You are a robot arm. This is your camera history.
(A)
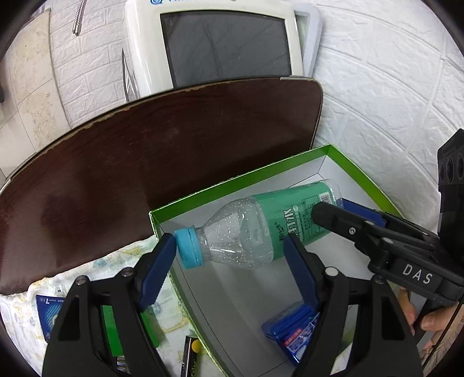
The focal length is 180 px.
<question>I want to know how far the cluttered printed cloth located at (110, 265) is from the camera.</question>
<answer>171 millimeters, roughly.</answer>
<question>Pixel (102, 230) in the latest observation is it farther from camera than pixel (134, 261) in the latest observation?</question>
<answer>No.</answer>
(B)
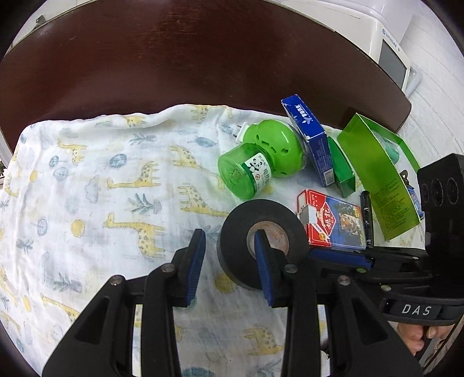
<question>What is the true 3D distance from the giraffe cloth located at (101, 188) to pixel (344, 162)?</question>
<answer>I get 248 millimeters.</answer>
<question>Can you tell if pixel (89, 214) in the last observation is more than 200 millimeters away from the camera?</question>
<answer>No.</answer>
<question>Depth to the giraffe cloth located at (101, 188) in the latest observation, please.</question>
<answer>Roughly 135 millimeters.</answer>
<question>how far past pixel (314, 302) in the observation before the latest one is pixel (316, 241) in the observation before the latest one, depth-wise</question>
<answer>Looks like 157 millimeters.</answer>
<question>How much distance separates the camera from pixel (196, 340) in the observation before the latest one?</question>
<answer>Roughly 126 millimeters from the viewpoint.</answer>
